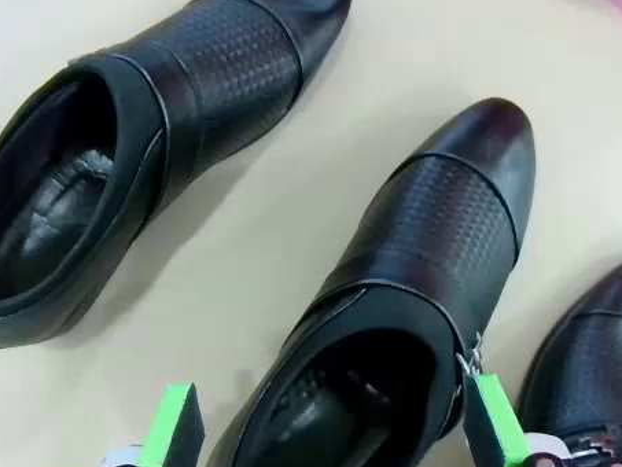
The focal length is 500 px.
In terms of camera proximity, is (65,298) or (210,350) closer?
(65,298)

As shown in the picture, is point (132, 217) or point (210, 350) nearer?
point (132, 217)

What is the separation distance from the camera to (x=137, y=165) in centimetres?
17.1

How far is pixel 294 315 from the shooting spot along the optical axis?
0.259m

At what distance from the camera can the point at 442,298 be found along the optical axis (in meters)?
0.191

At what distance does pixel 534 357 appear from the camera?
10.67 inches

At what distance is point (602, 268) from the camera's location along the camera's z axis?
28.7 centimetres

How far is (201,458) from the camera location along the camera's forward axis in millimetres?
240

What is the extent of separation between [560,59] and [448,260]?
0.688 feet

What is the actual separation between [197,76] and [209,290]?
0.366ft

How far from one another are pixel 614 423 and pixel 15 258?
0.969 feet

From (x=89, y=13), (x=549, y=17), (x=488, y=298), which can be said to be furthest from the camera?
(x=549, y=17)

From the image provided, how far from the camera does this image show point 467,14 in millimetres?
308

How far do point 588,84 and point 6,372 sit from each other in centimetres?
42.1

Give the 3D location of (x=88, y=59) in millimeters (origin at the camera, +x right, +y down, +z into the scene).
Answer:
(-90, -70, 180)

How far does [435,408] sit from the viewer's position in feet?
0.595

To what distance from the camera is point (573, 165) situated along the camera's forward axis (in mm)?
297

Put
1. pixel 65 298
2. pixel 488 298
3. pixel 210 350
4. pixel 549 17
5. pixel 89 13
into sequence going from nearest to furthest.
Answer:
pixel 65 298 → pixel 488 298 → pixel 210 350 → pixel 89 13 → pixel 549 17

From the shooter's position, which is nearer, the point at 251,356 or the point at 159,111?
the point at 159,111

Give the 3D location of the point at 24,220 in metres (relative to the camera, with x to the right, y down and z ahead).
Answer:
(-0.126, -0.006, 0.193)

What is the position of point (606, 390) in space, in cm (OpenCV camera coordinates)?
(15.7, 8.3, 22.4)

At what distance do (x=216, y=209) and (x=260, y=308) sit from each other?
0.058 meters

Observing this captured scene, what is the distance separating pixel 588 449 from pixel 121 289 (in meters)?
0.250
